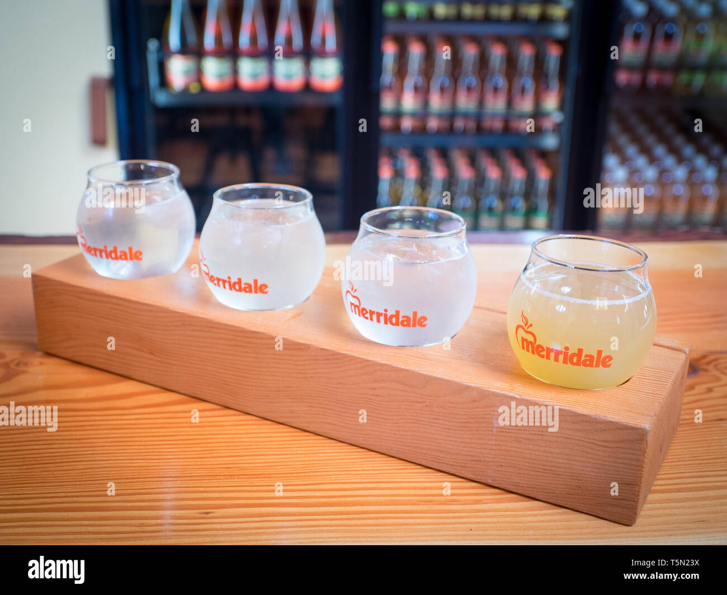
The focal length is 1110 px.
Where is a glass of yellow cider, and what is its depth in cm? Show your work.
Pixel: (582, 312)
Edge pixels: (571, 387), (593, 237)
Apparent span = √((593 - 571)² + (387 - 237)²) = 152 px
Physical span ≈ 7.4 cm
Depth = focal length · physical span / apparent span = 1110 · 7.4 / 152 = 54.0 cm
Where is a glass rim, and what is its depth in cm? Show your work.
Pixel: (593, 239)
Edge pixels: (531, 246), (647, 260)
Apparent span = √((647 - 531)² + (260 - 246)²) = 117 px
Physical span ≈ 5.8 cm
Depth = focal length · physical span / apparent span = 1110 · 5.8 / 117 = 55.0 cm
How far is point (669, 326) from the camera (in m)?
0.707
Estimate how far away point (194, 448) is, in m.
0.578
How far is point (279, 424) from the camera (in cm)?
60.7
